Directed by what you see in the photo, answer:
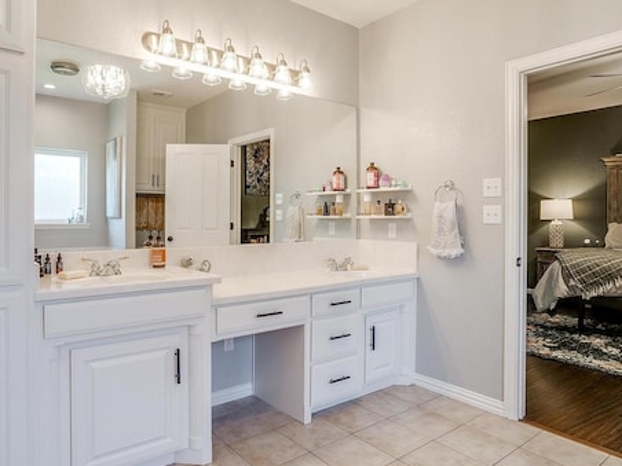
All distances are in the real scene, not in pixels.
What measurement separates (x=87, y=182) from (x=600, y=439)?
3070 mm

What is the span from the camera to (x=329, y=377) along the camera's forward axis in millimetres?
2638

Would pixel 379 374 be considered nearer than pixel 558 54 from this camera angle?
No

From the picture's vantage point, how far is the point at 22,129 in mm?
1484

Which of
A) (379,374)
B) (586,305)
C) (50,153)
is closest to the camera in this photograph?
(50,153)

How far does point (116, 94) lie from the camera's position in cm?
223

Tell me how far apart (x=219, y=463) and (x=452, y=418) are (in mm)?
1419

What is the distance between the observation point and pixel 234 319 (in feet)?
7.13

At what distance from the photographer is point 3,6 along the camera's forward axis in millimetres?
1438

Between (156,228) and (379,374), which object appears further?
(379,374)

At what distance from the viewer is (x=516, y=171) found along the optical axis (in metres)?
2.67

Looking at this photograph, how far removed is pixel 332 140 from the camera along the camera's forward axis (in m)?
3.33

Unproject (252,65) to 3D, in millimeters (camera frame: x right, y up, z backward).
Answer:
(-378, 1071, -2711)

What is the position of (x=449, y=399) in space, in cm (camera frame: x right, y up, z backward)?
(89, -109, -298)

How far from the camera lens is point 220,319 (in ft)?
6.94

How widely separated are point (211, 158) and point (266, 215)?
557mm

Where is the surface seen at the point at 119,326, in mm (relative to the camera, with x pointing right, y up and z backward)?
(-796, -387, -1725)

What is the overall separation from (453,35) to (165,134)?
1.99 meters

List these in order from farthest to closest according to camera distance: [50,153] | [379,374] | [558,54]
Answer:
[379,374]
[558,54]
[50,153]

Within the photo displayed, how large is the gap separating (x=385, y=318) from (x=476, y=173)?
110 centimetres

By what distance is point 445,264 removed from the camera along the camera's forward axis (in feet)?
9.91

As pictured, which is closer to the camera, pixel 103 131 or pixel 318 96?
pixel 103 131

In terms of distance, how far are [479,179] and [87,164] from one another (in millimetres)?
2314
